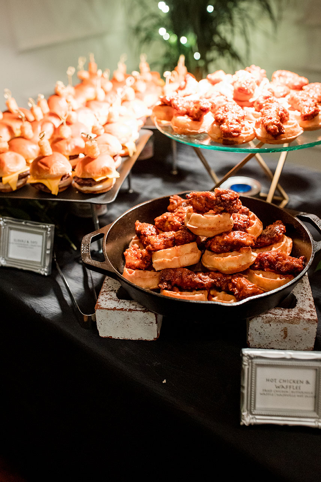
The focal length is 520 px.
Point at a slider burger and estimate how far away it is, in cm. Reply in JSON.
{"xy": [50, 170], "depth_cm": 84.1}
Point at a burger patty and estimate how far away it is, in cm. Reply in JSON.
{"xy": [45, 187], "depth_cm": 85.8}
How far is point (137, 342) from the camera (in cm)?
71.3
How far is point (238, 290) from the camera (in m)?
0.649
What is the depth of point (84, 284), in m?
0.826
